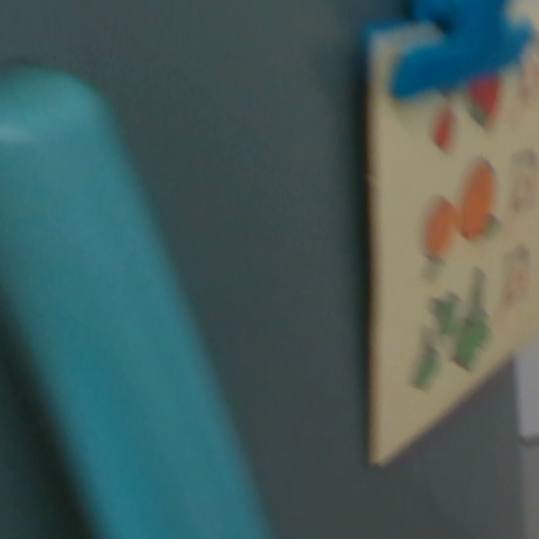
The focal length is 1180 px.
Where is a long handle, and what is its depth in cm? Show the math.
Pixel: (145, 530)
Edge pixels: (89, 514), (240, 454)
Span in pixels = sqrt((240 - 89)^2 + (514 - 454)^2) = 162 px
Physical span: about 2.0 cm
Depth = focal length * physical span / span in pixels = 1180 * 2.0 / 162 = 14.6 cm
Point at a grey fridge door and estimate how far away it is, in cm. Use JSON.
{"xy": [300, 217], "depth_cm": 18.6}
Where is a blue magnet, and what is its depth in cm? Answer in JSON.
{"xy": [453, 28], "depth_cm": 19.9}
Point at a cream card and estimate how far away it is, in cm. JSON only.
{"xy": [456, 257], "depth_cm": 22.6}
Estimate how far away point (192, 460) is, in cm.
14.5
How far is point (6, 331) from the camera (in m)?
0.135
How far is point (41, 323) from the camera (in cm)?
13.1
